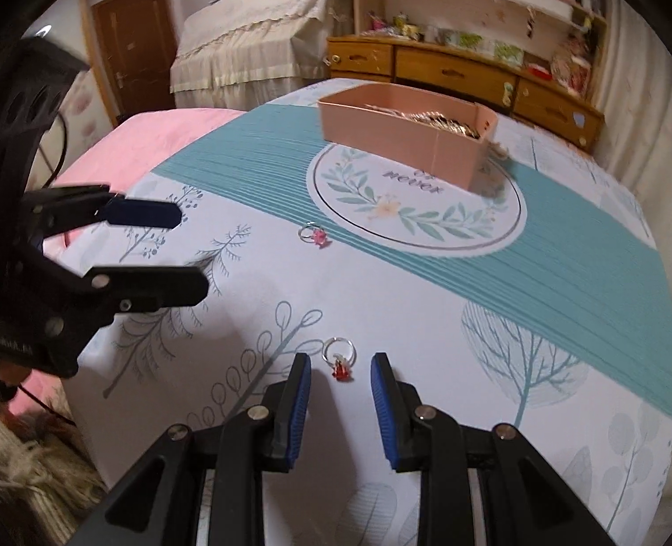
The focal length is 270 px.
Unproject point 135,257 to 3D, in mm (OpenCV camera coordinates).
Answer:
(-176, -17, 190)

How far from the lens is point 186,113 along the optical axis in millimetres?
864

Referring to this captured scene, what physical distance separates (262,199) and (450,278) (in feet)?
0.515

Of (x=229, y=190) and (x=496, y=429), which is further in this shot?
(x=229, y=190)

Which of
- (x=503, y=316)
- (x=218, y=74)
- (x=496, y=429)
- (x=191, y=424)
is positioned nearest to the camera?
(x=496, y=429)

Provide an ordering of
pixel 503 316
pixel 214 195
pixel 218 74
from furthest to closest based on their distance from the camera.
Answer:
pixel 218 74
pixel 214 195
pixel 503 316

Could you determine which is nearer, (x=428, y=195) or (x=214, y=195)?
(x=428, y=195)

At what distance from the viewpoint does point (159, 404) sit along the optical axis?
0.380ft

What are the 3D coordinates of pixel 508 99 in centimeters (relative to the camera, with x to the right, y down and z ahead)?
(61.6, -64.6, 68.4)

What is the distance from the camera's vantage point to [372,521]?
0.261 feet

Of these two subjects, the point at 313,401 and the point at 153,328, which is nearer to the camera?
the point at 313,401

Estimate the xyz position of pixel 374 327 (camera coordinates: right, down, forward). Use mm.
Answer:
(20, 28, 139)

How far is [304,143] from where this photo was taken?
27.5 centimetres

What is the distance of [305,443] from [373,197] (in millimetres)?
175

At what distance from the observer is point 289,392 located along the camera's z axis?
8.8 centimetres

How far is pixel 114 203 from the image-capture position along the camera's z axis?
0.123 m

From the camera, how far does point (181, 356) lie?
0.440ft

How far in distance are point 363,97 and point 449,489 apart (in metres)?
0.374

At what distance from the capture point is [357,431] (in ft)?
0.352

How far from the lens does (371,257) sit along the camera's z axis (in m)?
0.168

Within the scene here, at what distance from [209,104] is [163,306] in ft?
6.570

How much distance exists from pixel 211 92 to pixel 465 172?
1.888m

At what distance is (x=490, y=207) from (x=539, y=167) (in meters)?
0.152
